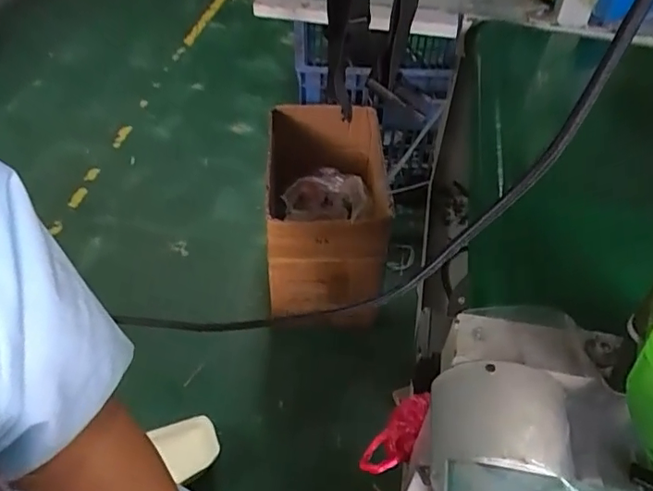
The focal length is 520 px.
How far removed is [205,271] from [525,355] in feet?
4.228

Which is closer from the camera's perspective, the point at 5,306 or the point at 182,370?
the point at 5,306

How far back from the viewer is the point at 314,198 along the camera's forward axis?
1304mm

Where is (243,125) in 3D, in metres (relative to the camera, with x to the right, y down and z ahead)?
(-0.317, -0.458, 2.002)

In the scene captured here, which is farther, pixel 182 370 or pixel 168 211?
pixel 168 211

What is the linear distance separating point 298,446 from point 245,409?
138 millimetres

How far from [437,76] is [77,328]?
56.90 inches

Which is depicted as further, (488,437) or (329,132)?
(329,132)

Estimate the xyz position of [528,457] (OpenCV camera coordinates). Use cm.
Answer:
(12.4, 13.0, 32.1)

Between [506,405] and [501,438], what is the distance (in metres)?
0.024

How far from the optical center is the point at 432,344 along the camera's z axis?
26.07 inches

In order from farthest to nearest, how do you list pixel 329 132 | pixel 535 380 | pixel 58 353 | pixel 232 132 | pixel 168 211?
pixel 232 132 > pixel 168 211 > pixel 329 132 > pixel 535 380 > pixel 58 353

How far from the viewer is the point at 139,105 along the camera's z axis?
2057 mm

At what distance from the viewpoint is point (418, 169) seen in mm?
1711

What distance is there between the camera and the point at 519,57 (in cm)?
84.0

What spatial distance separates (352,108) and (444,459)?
1.170 m

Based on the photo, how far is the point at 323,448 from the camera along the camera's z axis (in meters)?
1.101

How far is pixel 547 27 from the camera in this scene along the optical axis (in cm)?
81.2

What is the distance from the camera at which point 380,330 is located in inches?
52.53

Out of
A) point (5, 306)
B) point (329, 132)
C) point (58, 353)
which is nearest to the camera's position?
point (5, 306)

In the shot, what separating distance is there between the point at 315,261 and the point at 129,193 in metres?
0.860

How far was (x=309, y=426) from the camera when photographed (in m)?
1.107

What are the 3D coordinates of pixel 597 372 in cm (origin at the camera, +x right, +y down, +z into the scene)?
(18.9, 8.9, 36.5)
